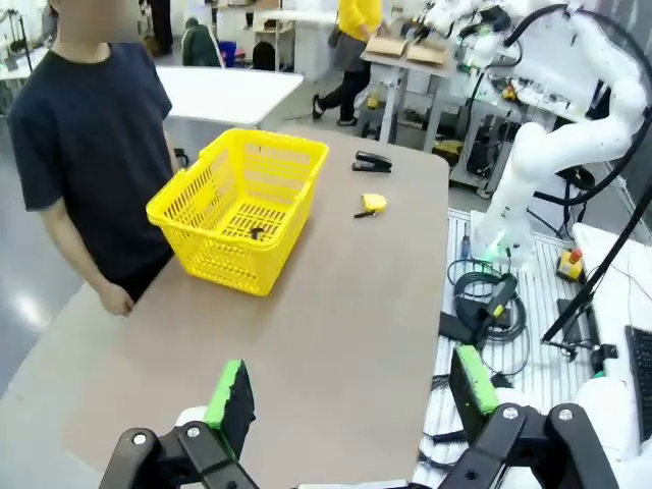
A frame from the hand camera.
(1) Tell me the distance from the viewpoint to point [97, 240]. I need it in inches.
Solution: Approximately 30.7 in.
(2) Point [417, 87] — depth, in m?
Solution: Approximately 3.804 m.
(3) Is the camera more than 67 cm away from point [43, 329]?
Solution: Yes.
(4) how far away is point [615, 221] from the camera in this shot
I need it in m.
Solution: Approximately 2.509 m.
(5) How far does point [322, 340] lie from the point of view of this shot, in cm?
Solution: Approximately 67.2 cm.
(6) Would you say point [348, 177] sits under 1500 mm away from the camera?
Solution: Yes.
